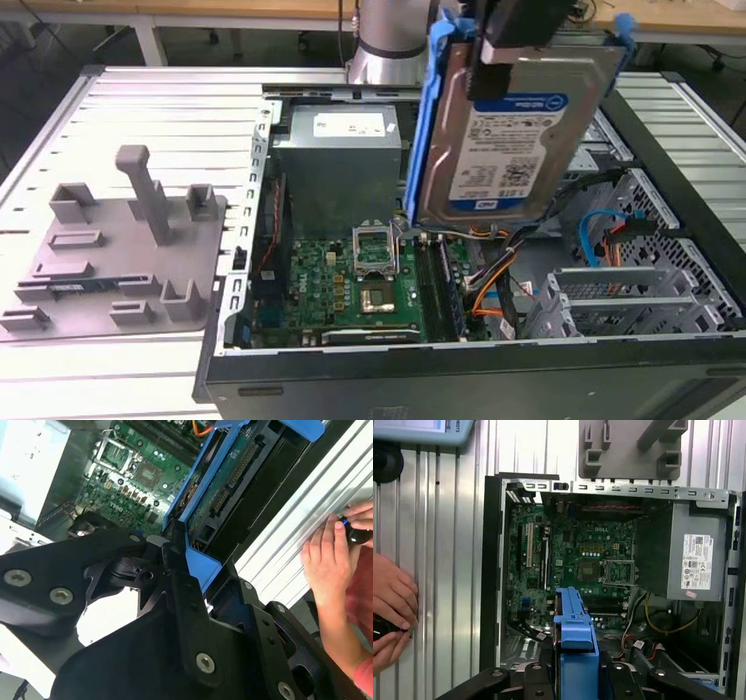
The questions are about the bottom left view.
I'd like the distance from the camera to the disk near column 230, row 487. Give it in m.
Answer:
0.122
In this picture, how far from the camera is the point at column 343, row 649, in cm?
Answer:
61.0
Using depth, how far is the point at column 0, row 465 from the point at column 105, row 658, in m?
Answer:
0.332
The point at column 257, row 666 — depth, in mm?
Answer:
75
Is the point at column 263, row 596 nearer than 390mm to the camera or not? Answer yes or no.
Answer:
No.
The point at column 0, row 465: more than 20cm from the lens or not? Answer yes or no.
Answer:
Yes.
